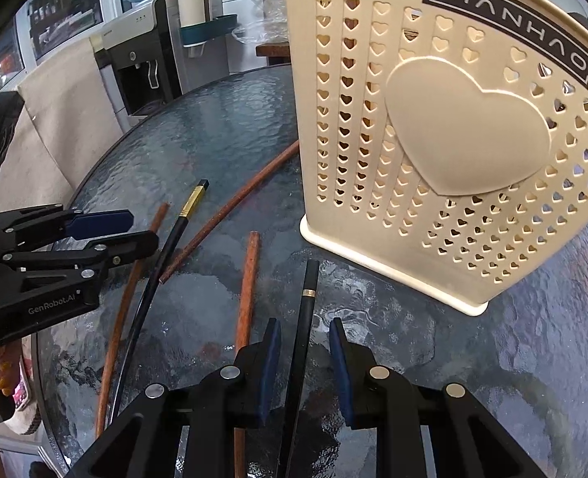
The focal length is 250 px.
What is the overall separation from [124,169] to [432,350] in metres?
0.328

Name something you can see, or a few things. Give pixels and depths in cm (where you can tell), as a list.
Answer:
- brown chopstick [247,288]: 13.8 cm
- thin gold band [309,292]
- cream heart-pierced holder [451,146]: 6.9 cm

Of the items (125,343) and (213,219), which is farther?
(213,219)

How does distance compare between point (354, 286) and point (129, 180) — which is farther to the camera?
point (129, 180)

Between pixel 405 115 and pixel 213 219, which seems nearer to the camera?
pixel 405 115

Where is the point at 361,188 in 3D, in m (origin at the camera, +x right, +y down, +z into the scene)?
(0.031, -0.024, 0.113)

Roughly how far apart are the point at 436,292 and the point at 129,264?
20.7 centimetres

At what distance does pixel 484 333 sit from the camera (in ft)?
0.383

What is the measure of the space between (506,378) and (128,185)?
351mm

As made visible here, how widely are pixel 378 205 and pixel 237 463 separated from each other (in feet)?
0.478

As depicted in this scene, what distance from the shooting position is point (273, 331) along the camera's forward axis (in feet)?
0.330

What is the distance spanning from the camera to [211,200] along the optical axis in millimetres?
190

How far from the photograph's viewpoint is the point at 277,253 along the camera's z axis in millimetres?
158

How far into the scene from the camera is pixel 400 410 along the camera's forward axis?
0.053 meters

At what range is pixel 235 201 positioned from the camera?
180 millimetres

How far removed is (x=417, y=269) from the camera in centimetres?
12.8

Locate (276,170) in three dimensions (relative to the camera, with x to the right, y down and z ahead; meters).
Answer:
(-0.014, -0.057, 0.206)

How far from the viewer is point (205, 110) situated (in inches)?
11.76
